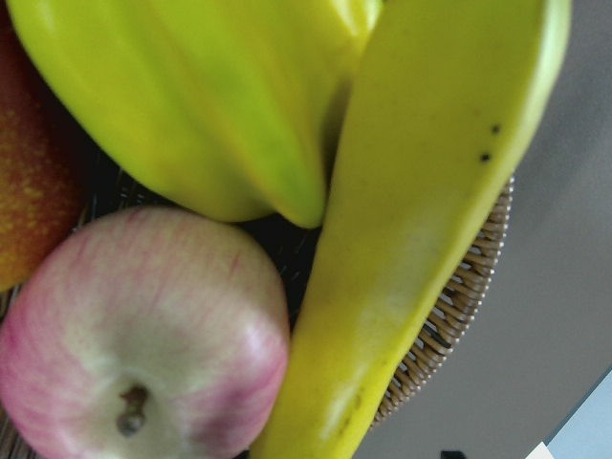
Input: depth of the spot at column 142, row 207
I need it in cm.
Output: 11.8 cm.
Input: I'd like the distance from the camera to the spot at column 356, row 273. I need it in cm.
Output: 10.3 cm.
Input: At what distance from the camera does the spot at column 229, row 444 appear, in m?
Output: 0.118 m.
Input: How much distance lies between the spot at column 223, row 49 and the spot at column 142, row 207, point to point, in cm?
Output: 5.6 cm.
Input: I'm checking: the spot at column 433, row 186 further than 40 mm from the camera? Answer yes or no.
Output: Yes.
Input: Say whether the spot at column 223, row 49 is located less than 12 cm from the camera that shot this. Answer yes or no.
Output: Yes.
